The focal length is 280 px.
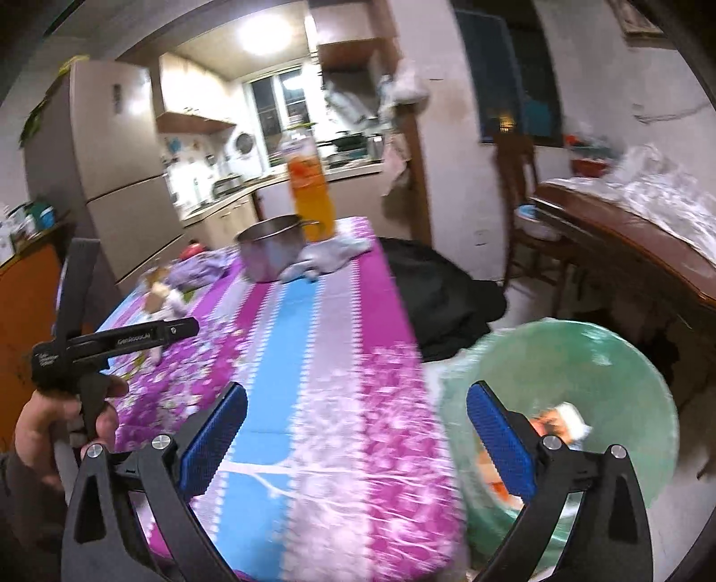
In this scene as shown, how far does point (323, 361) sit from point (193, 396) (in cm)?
16.5

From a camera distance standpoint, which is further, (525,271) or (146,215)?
(525,271)

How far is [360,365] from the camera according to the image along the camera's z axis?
0.915ft

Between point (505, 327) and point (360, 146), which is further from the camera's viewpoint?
point (360, 146)

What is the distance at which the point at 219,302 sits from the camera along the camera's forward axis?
46.1 cm

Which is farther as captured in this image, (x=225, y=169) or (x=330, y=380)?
(x=225, y=169)

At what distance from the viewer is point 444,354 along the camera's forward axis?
123.4 centimetres

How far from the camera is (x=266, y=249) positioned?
1.491 feet

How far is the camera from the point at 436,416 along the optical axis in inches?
8.43

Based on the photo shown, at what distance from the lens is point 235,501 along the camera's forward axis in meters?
0.165

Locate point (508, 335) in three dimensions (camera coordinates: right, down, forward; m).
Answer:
(0.166, 0.032, 0.268)

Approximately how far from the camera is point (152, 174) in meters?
0.943

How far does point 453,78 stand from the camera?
3.354 feet

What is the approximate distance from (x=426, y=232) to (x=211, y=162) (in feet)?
9.287

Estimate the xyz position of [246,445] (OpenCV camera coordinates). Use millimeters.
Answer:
(-100, 127, 212)

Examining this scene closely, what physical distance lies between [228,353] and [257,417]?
0.408 feet

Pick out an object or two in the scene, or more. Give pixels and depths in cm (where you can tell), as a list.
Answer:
- black bag (438, 295): 129.9 cm
- green bin (581, 358): 24.2 cm
- wrapper (163, 295): 37.9 cm
- wooden table (626, 250)

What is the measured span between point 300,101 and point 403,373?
3.817 m
